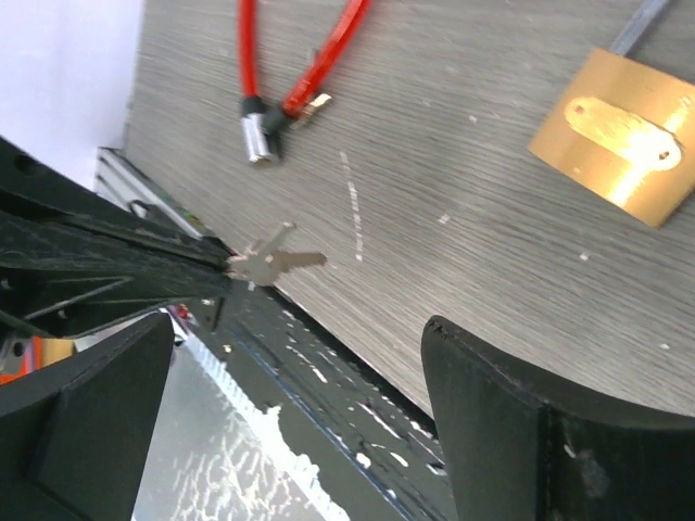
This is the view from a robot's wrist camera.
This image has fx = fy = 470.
Q1. quick q: point 433,50 under 10 centimeters from the cam?
Options: Yes | No
A1. No

Q2. Depth reading at point 13,437?
Options: 12 centimeters | 6 centimeters
A2. 6 centimeters

Q3. Work out which of point 171,40 and point 358,255 is closer to the camera.
Options: point 358,255 | point 171,40
A3. point 358,255

Q4. Is point 191,355 nearer the camera than point 576,356, or is it the reverse?
Options: point 576,356 | point 191,355
A4. point 576,356

Q5. What depth would a depth sensor at the camera report for point 167,180?
Options: 94 centimeters | 54 centimeters | 164 centimeters | 285 centimeters
A5. 54 centimeters

